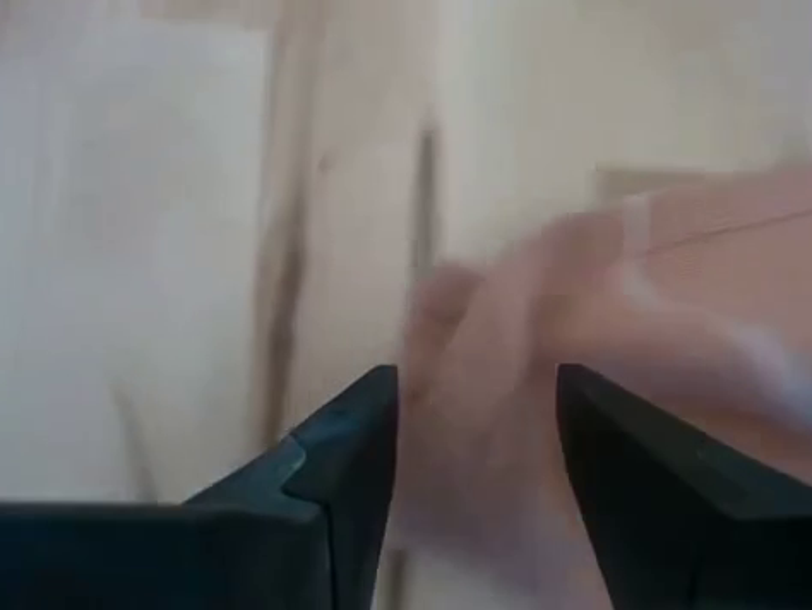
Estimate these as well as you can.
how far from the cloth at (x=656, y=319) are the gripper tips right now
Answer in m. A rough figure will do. The gap is 0.06 m.
